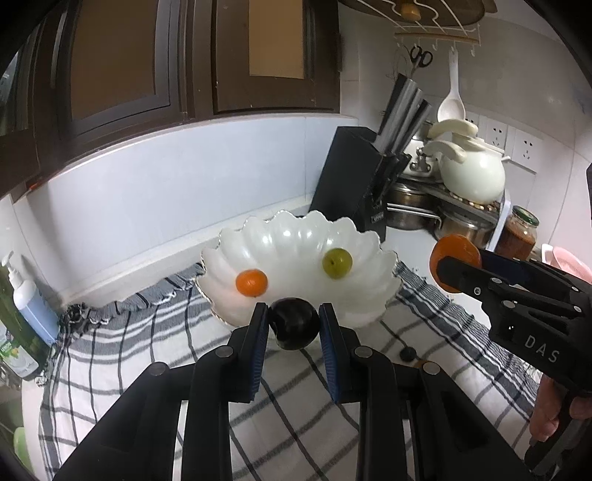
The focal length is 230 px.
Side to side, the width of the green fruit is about 1.9in.
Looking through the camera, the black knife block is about 14.8in away.
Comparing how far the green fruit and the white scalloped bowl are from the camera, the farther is the white scalloped bowl.
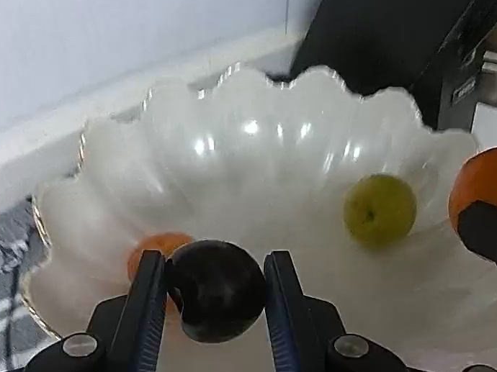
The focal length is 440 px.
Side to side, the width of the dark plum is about 1.0in.
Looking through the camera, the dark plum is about 4.4in away.
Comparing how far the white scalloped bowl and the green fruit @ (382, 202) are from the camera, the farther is the white scalloped bowl.
